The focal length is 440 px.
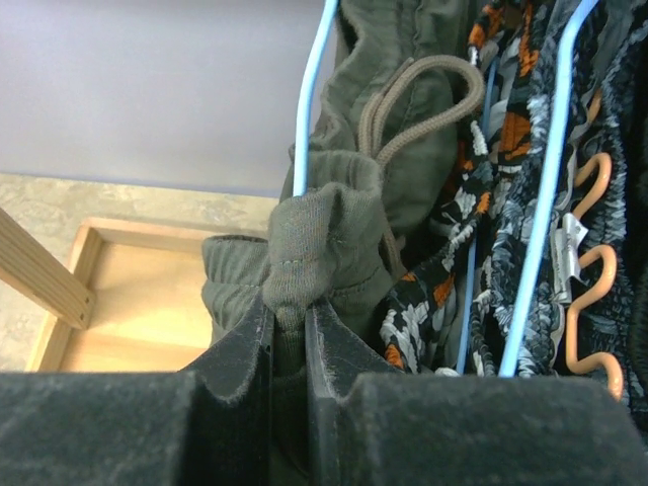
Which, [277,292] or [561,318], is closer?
[277,292]

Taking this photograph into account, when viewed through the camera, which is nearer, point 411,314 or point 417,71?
point 411,314

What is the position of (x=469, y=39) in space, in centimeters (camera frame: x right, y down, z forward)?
(6.9, -9.6, 21.4)

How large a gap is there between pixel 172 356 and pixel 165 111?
296 millimetres

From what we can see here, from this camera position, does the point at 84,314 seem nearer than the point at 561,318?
No

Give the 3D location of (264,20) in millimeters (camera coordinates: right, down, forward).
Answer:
(-52, -194, 382)

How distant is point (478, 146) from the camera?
20.0cm

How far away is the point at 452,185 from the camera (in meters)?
0.205

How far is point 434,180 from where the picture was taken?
0.198 meters

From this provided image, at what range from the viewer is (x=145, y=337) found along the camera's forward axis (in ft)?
1.777

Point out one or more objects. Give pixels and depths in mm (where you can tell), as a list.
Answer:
- dark grey-blue camouflage shorts (611, 112): 191 mm
- orange-black-white camouflage shorts (516, 133)
- pale blue wire hanger (305, 112)
- olive green fabric shorts (328, 244): 133 mm

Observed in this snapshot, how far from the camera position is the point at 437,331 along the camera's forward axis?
179 mm

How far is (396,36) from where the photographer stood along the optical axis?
20.2 cm

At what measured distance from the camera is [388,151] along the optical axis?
0.596 feet

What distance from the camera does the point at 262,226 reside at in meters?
0.629

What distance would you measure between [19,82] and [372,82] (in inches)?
18.19

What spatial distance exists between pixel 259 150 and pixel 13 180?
1.293 ft

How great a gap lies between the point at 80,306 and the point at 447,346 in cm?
49.0
